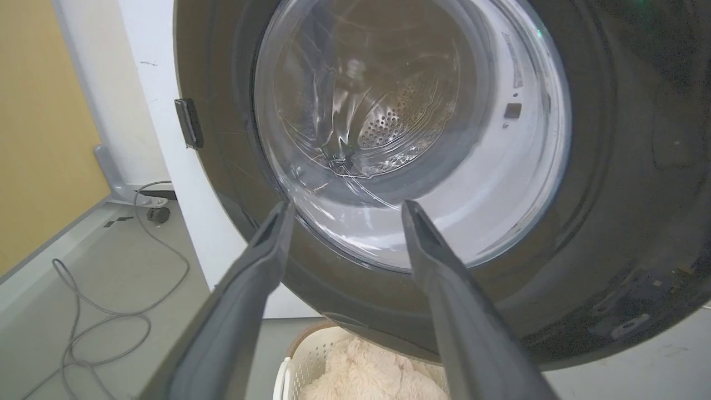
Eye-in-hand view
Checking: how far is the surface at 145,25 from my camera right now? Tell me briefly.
The z-distance from the camera to the surface at 145,25 is 30.2cm.
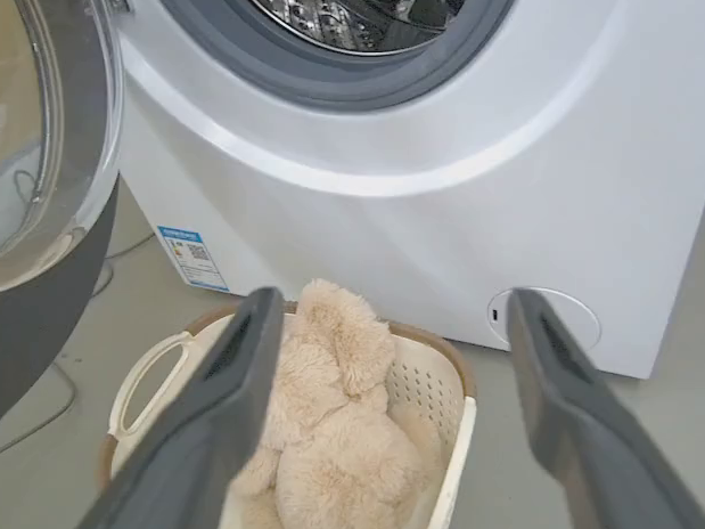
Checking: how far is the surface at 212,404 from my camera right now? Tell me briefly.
The z-distance from the camera to the surface at 212,404 is 8.4cm.
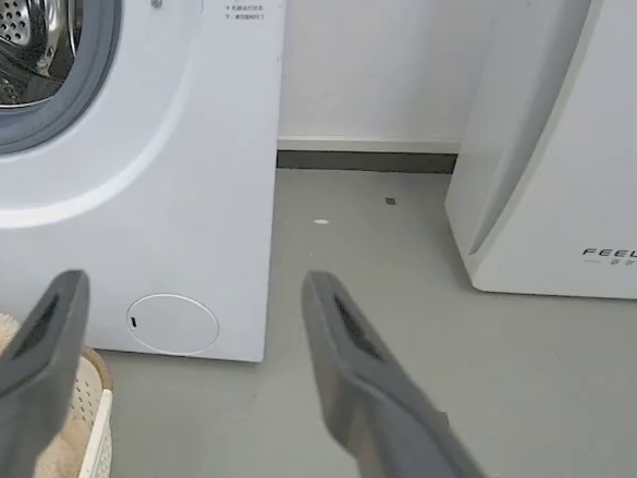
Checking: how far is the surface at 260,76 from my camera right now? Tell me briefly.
The z-distance from the camera to the surface at 260,76 is 44.3cm.
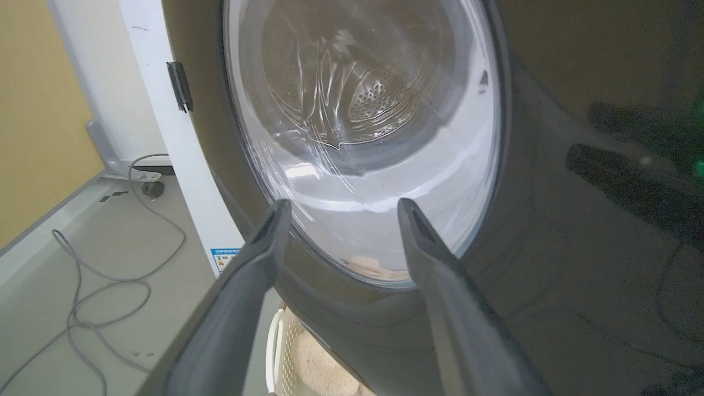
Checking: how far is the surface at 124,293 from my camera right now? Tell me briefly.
The z-distance from the camera to the surface at 124,293 is 62.7cm.
